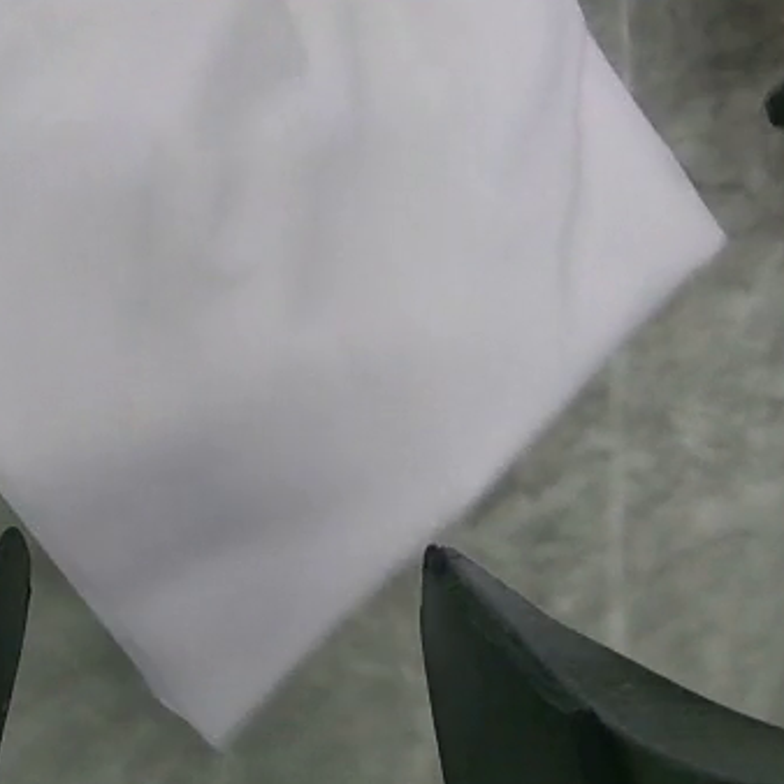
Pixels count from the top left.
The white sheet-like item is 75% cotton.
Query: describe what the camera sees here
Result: A pale, flat, slightly creased piece of material lies on a mottled grey-green surface, with dark gripper parts at the edges of the frame.
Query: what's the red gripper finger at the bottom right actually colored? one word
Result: Black
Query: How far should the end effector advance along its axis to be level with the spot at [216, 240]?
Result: About 0.142 m along the axis.
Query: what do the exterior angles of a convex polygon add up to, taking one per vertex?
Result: 360 degrees
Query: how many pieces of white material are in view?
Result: There is one white piece in view.
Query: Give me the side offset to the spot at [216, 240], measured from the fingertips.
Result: 0.009 m left, more or less.
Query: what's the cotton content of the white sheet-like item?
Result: 75% cotton
